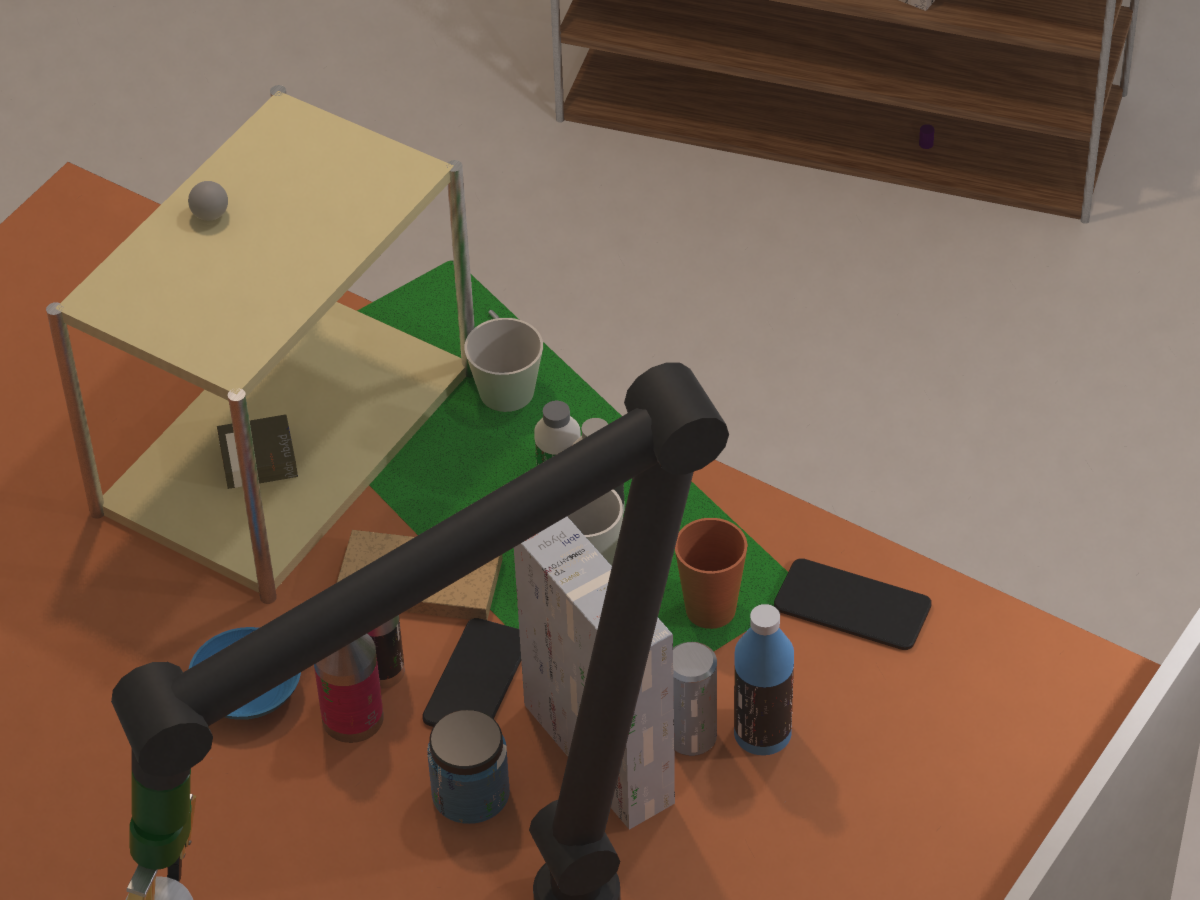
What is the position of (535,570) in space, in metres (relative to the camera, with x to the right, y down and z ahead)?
(-0.065, 0.121, 3.279)

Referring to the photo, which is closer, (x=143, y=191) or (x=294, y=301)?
(x=294, y=301)

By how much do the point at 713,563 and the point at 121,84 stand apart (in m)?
1.919

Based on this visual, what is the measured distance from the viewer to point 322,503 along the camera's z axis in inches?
144.69

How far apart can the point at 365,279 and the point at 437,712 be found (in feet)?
4.770

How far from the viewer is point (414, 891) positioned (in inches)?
131.66

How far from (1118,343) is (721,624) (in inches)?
52.85

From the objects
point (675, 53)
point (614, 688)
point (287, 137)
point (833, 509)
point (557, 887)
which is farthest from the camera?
point (675, 53)

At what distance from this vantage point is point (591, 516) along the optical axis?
3625 mm

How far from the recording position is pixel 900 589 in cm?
358.3

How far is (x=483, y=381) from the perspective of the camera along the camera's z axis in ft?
12.281

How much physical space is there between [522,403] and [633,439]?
964 mm

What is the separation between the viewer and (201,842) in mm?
3391

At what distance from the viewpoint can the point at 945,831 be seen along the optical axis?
132.99 inches

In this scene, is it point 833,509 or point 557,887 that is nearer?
point 557,887

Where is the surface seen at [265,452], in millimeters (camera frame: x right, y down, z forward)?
(-377, 3, 3691)

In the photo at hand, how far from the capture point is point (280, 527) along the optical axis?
3.653 m
